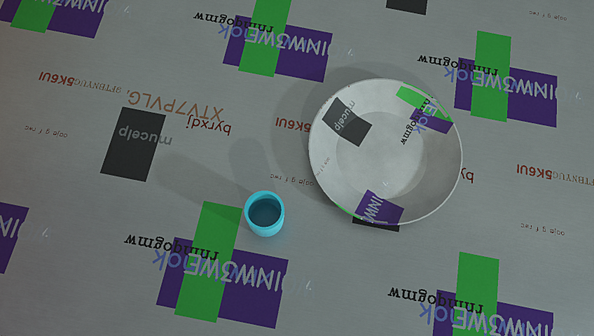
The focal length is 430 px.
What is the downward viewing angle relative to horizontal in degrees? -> 73°.
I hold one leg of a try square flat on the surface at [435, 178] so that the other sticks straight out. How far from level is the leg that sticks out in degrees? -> 61°.
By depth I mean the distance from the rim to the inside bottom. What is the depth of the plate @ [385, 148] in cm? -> 2.0 centimeters.
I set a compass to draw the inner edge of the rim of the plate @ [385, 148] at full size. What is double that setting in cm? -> 16.9 centimeters.
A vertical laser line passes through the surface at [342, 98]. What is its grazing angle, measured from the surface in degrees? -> 53°.
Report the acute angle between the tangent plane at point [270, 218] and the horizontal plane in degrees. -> 0°.
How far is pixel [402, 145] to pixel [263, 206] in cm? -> 17.6 centimeters.
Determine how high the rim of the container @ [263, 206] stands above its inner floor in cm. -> 4.5 centimeters.
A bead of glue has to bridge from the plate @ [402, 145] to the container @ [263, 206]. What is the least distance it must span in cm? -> 4.7 centimeters.
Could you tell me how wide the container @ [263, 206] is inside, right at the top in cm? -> 3.4 centimeters.
